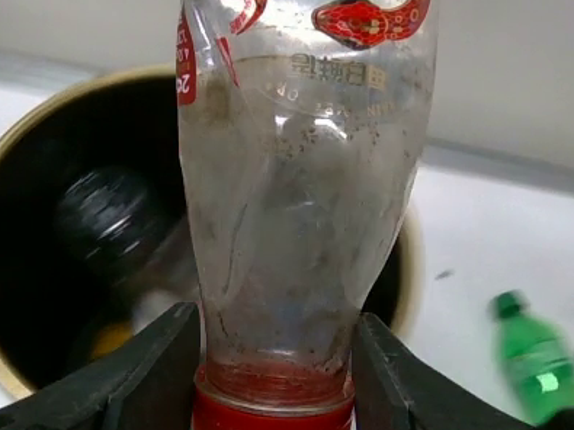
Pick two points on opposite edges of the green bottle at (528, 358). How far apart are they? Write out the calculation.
Physical span ≈ 6.0 cm
Edge pixels: (504, 370), (562, 342)
Span in the image = √((562 - 504)² + (370 - 342)²) = 64 px
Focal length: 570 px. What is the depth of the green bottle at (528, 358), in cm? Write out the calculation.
Distance from the camera = focal length · physical span / span in the image = 570 · 6.0 / 64 = 53.4 cm
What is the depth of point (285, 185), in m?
0.12
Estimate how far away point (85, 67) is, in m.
0.66
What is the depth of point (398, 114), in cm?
12.5
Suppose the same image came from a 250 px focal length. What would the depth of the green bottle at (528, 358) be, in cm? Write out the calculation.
Distance from the camera = focal length · physical span / span in the image = 250 · 6.0 / 64 = 23.4 cm
